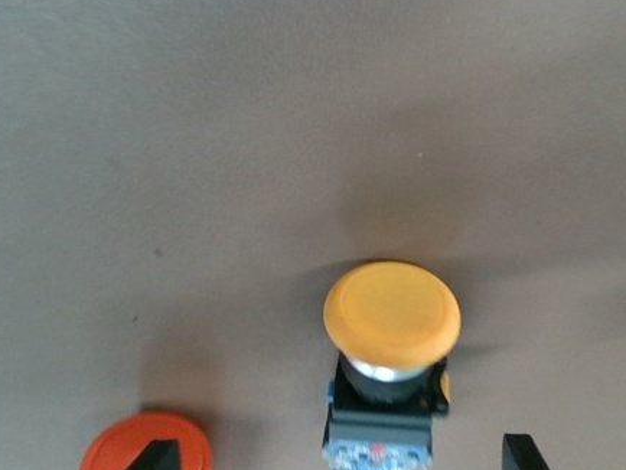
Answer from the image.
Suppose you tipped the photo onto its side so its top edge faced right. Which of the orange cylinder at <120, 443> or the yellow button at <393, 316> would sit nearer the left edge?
the orange cylinder
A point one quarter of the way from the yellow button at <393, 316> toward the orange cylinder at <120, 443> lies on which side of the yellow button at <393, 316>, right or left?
left
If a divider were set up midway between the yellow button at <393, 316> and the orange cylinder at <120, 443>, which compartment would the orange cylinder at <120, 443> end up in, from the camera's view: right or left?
left
